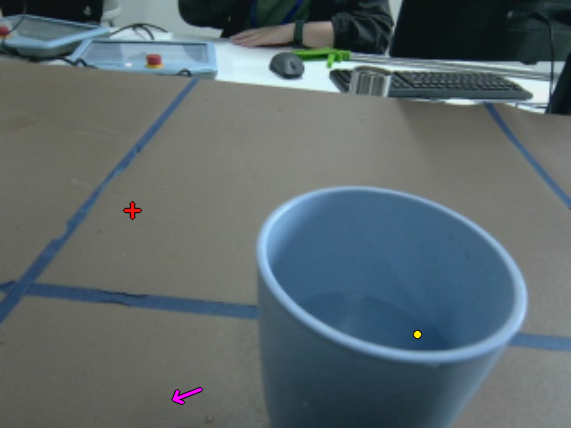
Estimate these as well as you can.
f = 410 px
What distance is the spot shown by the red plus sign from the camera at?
31.2 cm.
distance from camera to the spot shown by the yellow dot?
16.7 cm.
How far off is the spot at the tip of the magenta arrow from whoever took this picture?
19.4 cm.
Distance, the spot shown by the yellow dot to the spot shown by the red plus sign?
22.9 cm.
